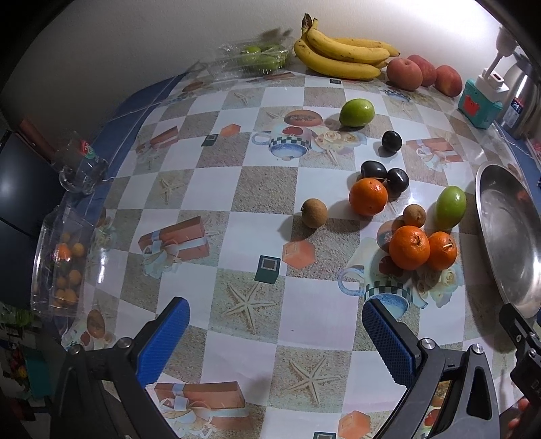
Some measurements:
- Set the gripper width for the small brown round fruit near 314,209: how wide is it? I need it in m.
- 0.023 meters
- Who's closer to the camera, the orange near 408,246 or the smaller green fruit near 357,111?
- The orange
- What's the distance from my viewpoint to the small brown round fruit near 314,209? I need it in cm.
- 17.8 centimeters
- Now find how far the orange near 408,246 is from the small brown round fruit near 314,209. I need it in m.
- 0.089 meters
